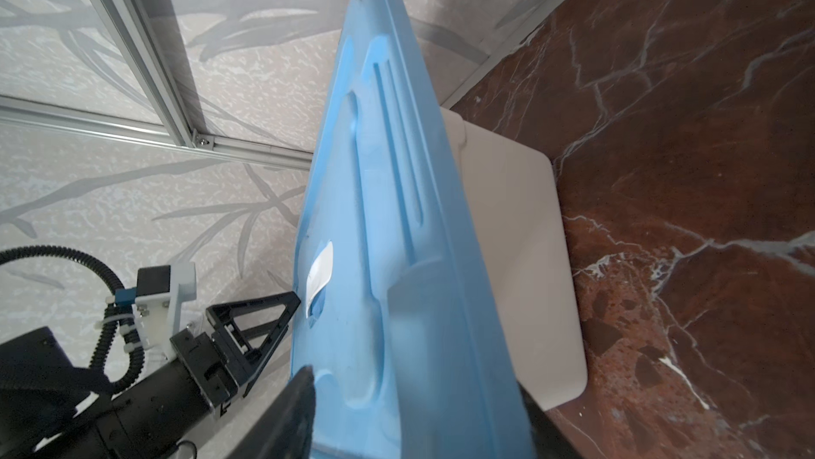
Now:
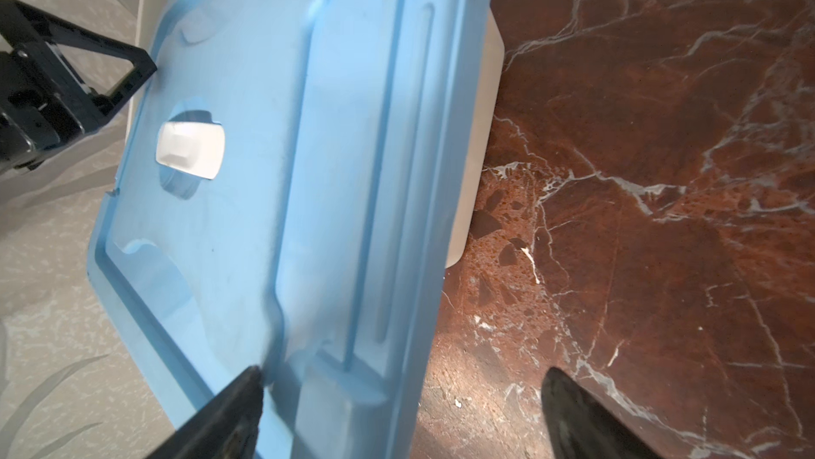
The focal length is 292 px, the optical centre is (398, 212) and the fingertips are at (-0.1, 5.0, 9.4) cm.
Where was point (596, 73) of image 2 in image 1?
[649, 143]
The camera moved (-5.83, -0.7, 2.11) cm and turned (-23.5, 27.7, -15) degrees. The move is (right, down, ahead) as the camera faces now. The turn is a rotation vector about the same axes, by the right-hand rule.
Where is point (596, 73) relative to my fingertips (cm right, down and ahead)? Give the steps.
Match in image 1: (649, 143)
Lens distortion: small
Corrected for the turn = (649, 143) rotated by (23.5, -27.7, 15) degrees = (504, 80)
Shift in x = 504 - 596 = -92 px
Pixels from centre = 504 - 398 = 106 px
Depth = (focal length × move right - pixels from centre × move ahead) / shift = (292 × (-5.83) - 106 × 2.11) / (-92) = (-1702.36 - 223.66) / (-92) = -1926.02 / (-92) = 20.9 cm
Right of the camera ≈ 14.2 cm
Down from the camera ≈ -9.4 cm
From the fingertips = (right, down, depth) - fingertips = (14.2, -9.4, 20.9) - (-0.1, 5.0, 9.4) = (14.3, -14.4, 11.5) cm
Between the fingers? no
